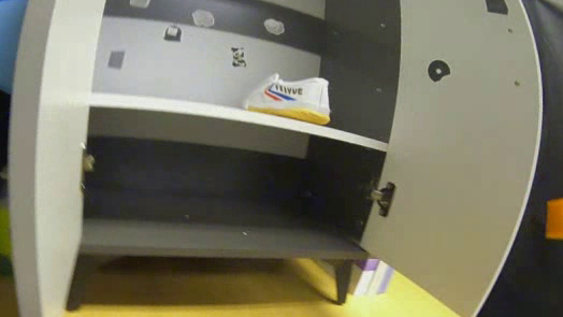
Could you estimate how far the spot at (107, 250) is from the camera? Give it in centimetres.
34.9 centimetres
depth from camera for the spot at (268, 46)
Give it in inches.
29.2 inches
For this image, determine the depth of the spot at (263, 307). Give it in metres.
0.494 metres
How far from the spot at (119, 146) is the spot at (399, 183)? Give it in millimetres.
512 millimetres
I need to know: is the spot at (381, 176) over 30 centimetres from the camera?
Yep
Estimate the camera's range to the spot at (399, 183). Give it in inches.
20.7 inches
